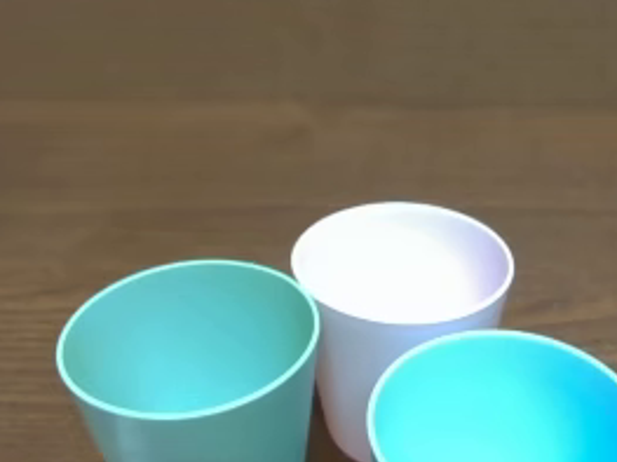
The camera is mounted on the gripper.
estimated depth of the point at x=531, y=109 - 22.9in
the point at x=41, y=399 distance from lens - 13.3in
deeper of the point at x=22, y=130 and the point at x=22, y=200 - The point at x=22, y=130
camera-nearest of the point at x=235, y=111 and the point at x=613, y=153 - The point at x=613, y=153
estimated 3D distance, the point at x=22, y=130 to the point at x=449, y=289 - 15.7in
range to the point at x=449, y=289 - 11.2in
